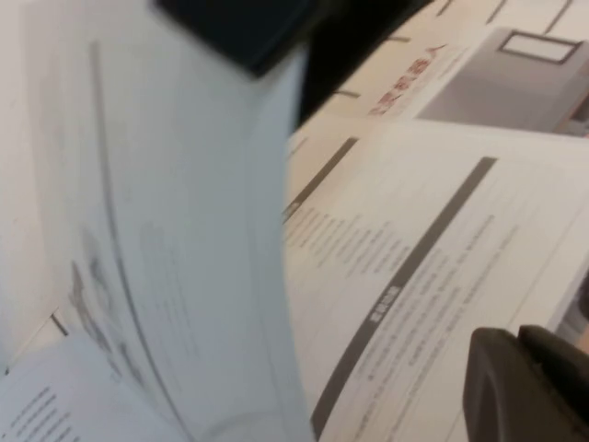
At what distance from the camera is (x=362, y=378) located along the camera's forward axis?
0.233 meters

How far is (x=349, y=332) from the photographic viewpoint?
249 millimetres

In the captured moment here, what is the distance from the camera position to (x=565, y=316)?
0.213m

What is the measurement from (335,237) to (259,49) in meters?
0.209

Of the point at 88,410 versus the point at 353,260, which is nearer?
the point at 353,260

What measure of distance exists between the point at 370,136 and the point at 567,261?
14.7 cm

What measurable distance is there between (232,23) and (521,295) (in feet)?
0.590

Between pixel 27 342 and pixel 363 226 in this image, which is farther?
pixel 27 342

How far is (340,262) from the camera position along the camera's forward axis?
10.89 inches

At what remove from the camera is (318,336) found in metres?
0.256

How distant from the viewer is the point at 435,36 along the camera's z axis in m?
0.369

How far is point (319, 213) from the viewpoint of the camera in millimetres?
309

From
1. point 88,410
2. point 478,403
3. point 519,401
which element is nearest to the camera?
point 519,401

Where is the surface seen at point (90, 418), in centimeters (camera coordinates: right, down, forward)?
(-11.4, 10.8, 31.9)

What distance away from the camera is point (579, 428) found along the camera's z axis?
76 mm

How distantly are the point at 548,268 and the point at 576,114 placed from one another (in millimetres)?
93

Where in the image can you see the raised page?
(184, 230)

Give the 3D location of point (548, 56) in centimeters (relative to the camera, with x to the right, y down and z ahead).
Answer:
(14.1, -9.4, 30.6)
